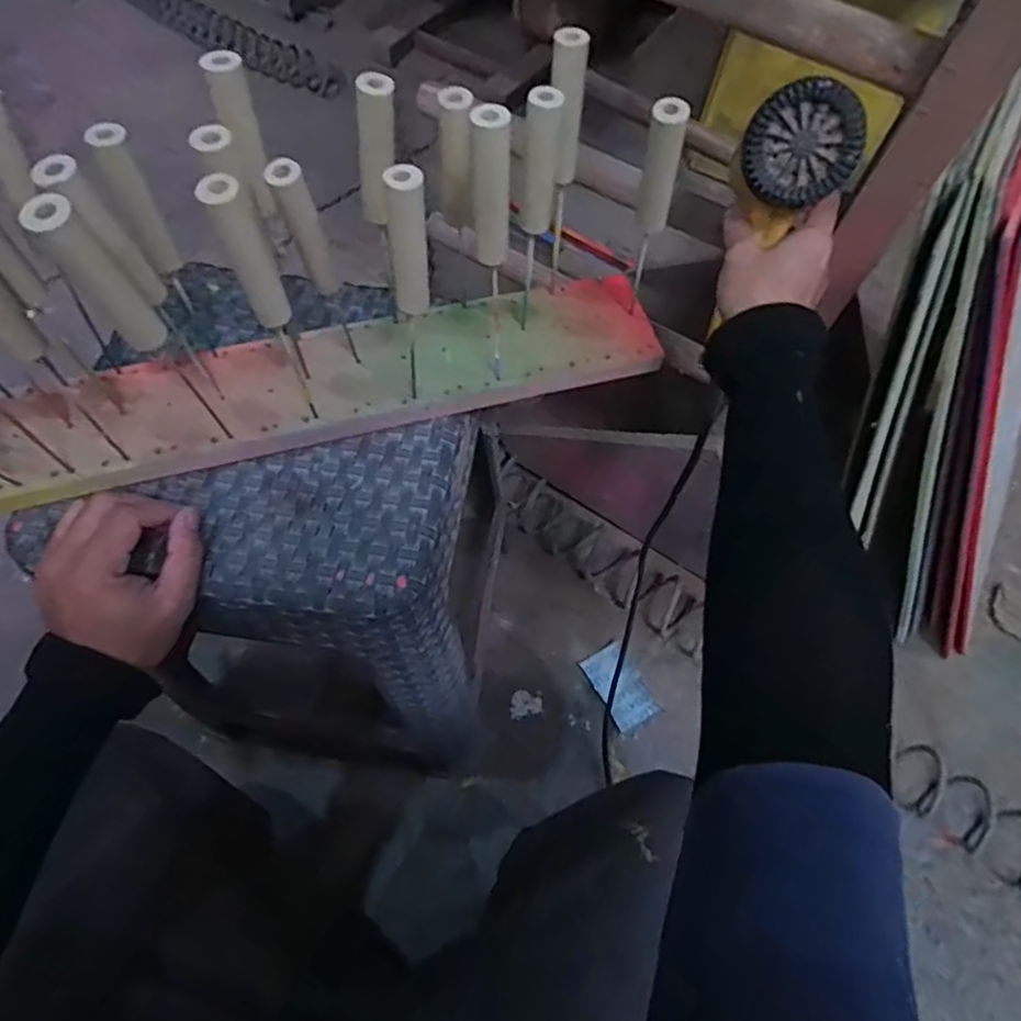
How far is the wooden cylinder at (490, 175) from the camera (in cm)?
33.9
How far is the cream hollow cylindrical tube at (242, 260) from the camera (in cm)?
31.6
